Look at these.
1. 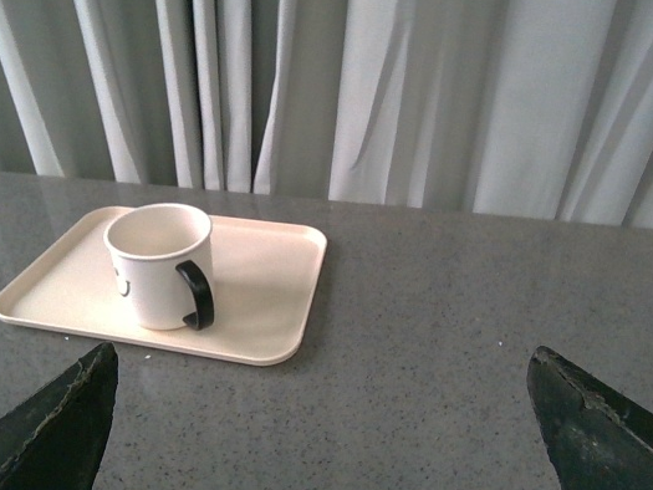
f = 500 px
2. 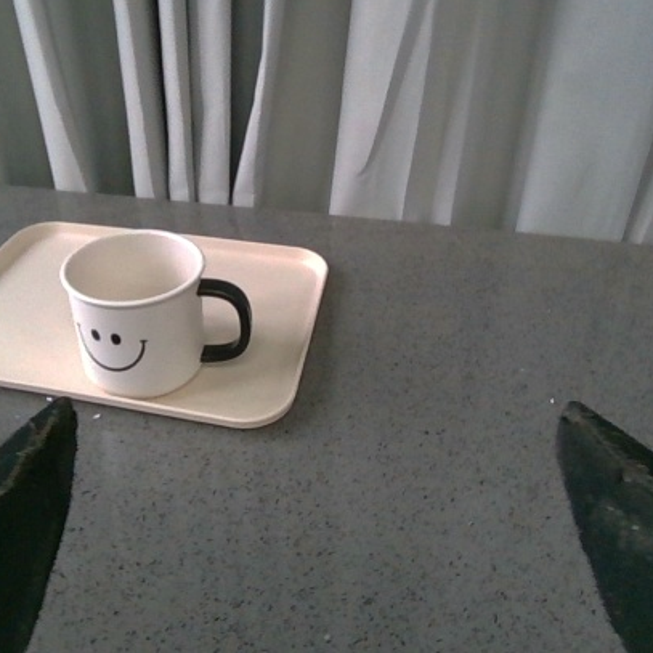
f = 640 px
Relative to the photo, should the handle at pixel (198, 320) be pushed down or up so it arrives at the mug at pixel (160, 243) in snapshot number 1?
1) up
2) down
1
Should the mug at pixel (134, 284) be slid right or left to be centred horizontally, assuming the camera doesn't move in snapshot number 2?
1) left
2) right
2
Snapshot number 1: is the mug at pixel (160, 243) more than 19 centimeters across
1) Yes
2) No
2
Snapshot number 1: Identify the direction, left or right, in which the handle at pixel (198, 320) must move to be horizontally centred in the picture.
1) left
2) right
2
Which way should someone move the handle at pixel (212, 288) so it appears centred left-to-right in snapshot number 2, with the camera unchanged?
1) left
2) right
2
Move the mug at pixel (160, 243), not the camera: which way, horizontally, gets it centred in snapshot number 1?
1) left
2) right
2
